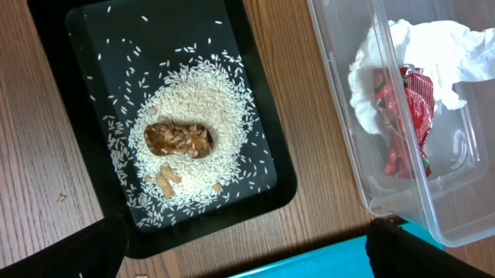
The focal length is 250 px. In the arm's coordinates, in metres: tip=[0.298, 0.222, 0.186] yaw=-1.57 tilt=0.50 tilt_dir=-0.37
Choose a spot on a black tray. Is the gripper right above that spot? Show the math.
Black tray: at (59, 15)
Where the gripper would land: (213, 170)
Gap right in the image ~ -0.156 m
Gap up in the image ~ 0.157 m
Image right, in the arm's axes = (cos(yaw), sin(yaw)) = (cos(-1.57), sin(-1.57)) = (0.001, -1.000)
Image up, in the arm's axes = (-sin(yaw), cos(yaw)) = (1.000, 0.001)
Move = gap right * image right + gap up * image up = -0.156 * (0.001, -1.000) + 0.157 * (1.000, 0.001) = (0.157, 0.156) m
New position = tip + move = (0.298, 0.222) + (0.157, 0.156) = (0.455, 0.378) m
Length of the move = sqrt(0.157**2 + 0.156**2) = 0.221 m
Lined up (within 0.02 m)? 0.221 >= 0.02, so no
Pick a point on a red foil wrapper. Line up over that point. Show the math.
Red foil wrapper: at (418, 84)
Where the gripper would land: (213, 170)
Gap right in the image ~ 0.207 m
Gap up in the image ~ 0.096 m
Image right, in the arm's axes = (cos(yaw), sin(yaw)) = (cos(-1.57), sin(-1.57)) = (0.001, -1.000)
Image up, in the arm's axes = (-sin(yaw), cos(yaw)) = (1.000, 0.001)
Move = gap right * image right + gap up * image up = 0.207 * (0.001, -1.000) + 0.096 * (1.000, 0.001) = (0.096, -0.207) m
New position = tip + move = (0.298, 0.222) + (0.096, -0.207) = (0.394, 0.015) m
Length of the move = sqrt(0.096**2 + (-0.207)**2) = 0.228 m
Lined up before moving (within 0.02 m)? 0.228 >= 0.02, so no
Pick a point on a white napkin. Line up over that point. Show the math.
White napkin: at (447, 49)
Where the gripper would land: (213, 170)
Gap right in the image ~ 0.272 m
Gap up in the image ~ 0.147 m
Image right, in the arm's axes = (cos(yaw), sin(yaw)) = (cos(-1.57), sin(-1.57)) = (0.001, -1.000)
Image up, in the arm's axes = (-sin(yaw), cos(yaw)) = (1.000, 0.001)
Move = gap right * image right + gap up * image up = 0.272 * (0.001, -1.000) + 0.147 * (1.000, 0.001) = (0.147, -0.272) m
New position = tip + move = (0.298, 0.222) + (0.147, -0.272) = (0.445, -0.050) m
Length of the move = sqrt(0.147**2 + (-0.272)**2) = 0.309 m
Lined up before moving (within 0.02 m)? 0.309 >= 0.02, so no
